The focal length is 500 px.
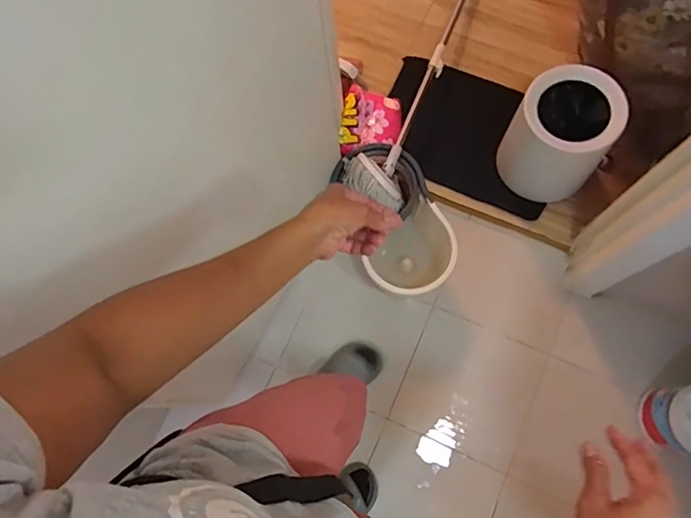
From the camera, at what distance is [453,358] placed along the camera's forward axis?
126.5 centimetres

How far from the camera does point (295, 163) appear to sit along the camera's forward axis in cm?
101.5

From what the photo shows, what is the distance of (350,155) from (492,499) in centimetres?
85.3

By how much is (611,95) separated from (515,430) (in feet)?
2.632

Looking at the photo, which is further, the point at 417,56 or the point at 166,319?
the point at 417,56

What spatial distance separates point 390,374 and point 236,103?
77.4 cm

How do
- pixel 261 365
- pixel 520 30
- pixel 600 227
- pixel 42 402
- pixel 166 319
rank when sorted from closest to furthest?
pixel 42 402
pixel 166 319
pixel 600 227
pixel 261 365
pixel 520 30

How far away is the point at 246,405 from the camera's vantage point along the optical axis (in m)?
0.628

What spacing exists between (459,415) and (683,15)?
3.096 ft

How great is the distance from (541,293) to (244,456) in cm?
99.8

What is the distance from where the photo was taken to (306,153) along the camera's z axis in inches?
40.90

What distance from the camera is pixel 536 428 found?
48.37 inches

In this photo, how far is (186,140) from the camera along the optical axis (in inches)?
25.70

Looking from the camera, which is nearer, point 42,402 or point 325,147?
point 42,402

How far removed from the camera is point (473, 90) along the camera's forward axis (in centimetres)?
131.9

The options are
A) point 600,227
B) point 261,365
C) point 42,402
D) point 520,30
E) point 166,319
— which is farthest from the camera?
point 520,30

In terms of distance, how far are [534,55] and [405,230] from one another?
577mm

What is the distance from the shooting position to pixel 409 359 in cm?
125.5

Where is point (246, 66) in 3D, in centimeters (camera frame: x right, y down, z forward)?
(-13.9, -27.0, 70.6)

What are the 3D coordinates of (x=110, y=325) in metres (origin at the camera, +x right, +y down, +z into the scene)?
(-0.161, 0.046, 0.346)

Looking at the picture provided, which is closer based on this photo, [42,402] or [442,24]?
[42,402]

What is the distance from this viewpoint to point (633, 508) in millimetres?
376

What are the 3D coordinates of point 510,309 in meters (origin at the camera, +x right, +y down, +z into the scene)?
(0.419, 0.128, 1.279)
